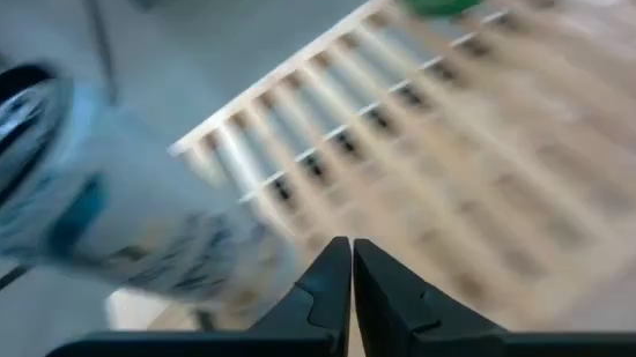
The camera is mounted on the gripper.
sensor-to-pixel [123, 0] distance - 273.2cm
direct distance pixel [257, 5]–pixel [589, 156] - 221.2cm
depth at pixel [198, 42] - 217.8cm
